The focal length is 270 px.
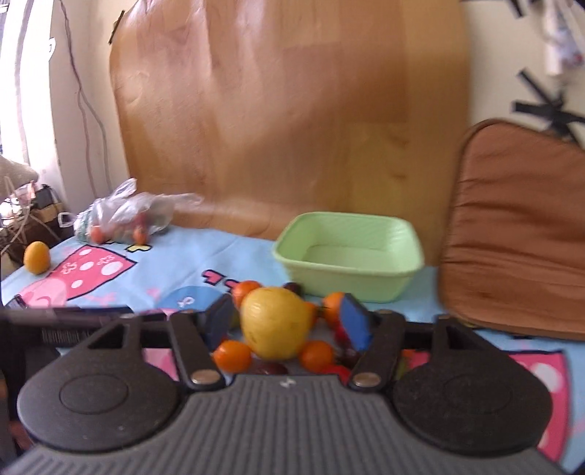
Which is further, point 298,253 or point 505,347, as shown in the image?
point 298,253

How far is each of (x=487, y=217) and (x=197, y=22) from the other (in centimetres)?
58.2

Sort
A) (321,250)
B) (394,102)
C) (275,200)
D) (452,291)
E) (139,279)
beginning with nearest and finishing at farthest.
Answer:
1. (452,291)
2. (394,102)
3. (139,279)
4. (321,250)
5. (275,200)

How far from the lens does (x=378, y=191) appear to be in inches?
15.57

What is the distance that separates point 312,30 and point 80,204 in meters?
0.75

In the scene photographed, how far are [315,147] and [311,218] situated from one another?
0.365 feet

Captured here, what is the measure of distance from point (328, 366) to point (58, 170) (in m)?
0.82

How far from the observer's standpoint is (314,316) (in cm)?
24.6

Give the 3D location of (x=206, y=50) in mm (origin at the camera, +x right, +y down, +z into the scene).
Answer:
(-144, -329, 392)

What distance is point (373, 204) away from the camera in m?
0.41

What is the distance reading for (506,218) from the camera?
0.972ft

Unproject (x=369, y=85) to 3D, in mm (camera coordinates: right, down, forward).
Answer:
(111, -199, 313)

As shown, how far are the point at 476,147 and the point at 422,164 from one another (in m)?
0.09

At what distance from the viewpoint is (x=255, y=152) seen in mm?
448

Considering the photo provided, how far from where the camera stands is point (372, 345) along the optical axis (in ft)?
0.23

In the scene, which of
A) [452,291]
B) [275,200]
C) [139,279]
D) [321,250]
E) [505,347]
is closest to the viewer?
[505,347]

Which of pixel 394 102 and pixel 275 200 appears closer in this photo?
pixel 394 102

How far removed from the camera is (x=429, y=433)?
36mm

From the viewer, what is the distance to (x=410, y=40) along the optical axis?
0.26 meters

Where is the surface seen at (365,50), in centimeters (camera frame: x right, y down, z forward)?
(10.5, -24.4, 28.9)

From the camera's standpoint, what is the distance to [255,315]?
0.21m

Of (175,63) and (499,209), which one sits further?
(175,63)

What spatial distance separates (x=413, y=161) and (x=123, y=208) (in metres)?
0.51
